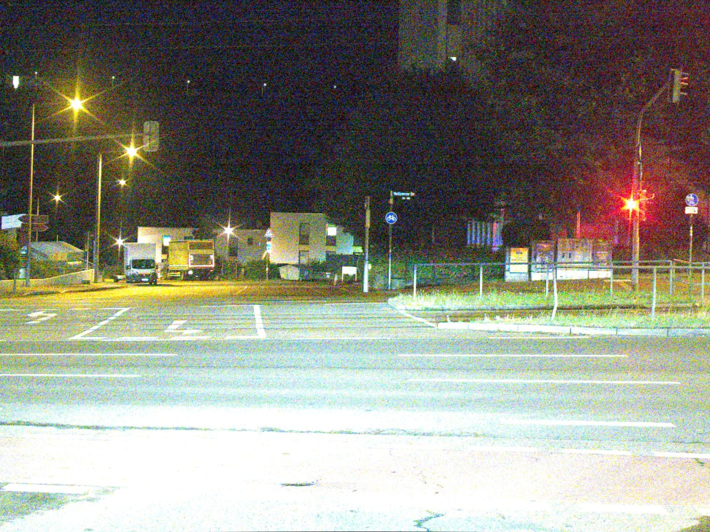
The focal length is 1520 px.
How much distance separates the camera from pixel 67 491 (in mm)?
9489

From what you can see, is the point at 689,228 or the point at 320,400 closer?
the point at 320,400

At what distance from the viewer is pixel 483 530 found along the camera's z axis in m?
8.45

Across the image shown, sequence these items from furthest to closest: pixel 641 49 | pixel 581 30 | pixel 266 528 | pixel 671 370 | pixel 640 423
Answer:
pixel 641 49 → pixel 581 30 → pixel 671 370 → pixel 640 423 → pixel 266 528

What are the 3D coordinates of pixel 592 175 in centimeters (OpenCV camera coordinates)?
(839, -319, 5389)

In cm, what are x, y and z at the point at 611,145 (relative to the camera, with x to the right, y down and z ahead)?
(861, -402, 5107)

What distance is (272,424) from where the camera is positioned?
43.2 feet

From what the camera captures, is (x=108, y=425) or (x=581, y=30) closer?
(x=108, y=425)

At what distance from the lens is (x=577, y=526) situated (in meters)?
8.61

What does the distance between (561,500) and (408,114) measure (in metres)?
49.7

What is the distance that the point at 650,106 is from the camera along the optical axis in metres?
52.5

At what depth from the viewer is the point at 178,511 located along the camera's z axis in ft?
28.7

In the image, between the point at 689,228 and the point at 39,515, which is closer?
the point at 39,515

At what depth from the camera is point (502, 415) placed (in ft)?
46.2

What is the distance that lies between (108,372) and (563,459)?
26.1 feet

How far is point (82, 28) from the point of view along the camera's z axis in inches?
1095

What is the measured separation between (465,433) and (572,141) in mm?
39223

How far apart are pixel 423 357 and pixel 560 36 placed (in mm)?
35770

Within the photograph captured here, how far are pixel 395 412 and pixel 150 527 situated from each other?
6045 mm

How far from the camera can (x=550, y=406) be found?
15.0 meters

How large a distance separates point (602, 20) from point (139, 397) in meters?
39.7

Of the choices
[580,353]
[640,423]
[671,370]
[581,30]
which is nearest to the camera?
[640,423]

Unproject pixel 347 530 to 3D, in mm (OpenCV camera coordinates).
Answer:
(-40, 1442, 8352)
